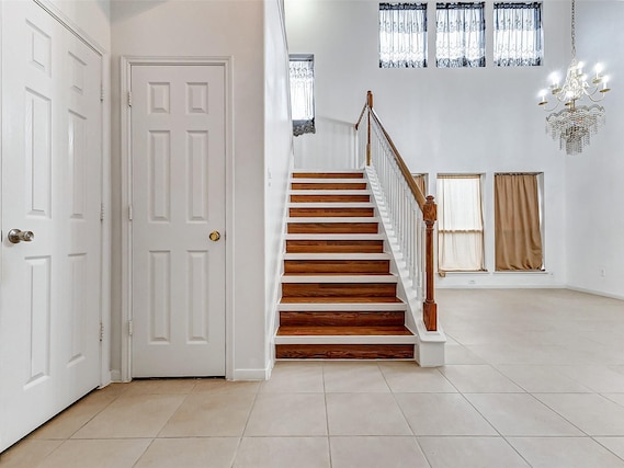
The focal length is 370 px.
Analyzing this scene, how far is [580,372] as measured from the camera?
2.59 m

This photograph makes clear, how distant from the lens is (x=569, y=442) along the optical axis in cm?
170

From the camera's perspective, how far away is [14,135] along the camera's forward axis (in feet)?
5.30

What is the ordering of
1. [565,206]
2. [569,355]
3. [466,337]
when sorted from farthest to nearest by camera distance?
[565,206] > [466,337] > [569,355]

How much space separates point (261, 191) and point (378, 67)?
5.73 m

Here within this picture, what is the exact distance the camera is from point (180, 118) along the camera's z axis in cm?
236

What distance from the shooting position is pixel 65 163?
195cm

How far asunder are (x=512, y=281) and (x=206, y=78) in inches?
252

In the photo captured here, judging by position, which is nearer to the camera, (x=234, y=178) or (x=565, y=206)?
(x=234, y=178)

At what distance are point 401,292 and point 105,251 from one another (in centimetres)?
223

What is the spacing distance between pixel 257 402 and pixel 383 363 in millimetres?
1045

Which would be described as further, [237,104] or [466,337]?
[466,337]

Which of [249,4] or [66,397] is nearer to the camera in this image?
[66,397]

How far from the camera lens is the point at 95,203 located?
86.5 inches

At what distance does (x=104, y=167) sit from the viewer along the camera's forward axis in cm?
227

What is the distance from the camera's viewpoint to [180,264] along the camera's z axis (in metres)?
2.34

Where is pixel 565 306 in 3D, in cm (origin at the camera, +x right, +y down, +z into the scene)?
(335, 96, 508)

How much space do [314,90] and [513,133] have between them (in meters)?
3.75

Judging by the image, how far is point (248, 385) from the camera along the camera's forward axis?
229cm

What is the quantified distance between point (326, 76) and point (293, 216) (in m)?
3.97

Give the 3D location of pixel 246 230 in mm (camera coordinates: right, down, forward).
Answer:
(-422, -21, 2372)

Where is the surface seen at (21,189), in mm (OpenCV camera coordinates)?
(-1324, -205, 1652)

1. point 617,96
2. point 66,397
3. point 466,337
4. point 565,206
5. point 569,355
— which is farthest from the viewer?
point 565,206
